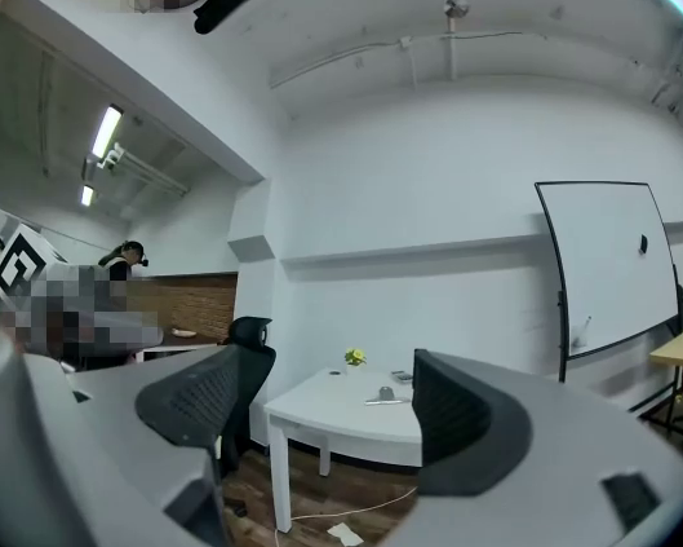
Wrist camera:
Give the pixel coordinates of a white table.
(x=337, y=426)

Is it the case that the spot at (x=426, y=181) lies farther from the camera than the spot at (x=306, y=198)?
No.

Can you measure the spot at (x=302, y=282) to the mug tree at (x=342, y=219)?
I can't find the mug tree in this picture.

Need depth of the spot at (x=465, y=120) from the camera.
The estimated depth of the spot at (x=465, y=120) from the camera is 1.105 meters.

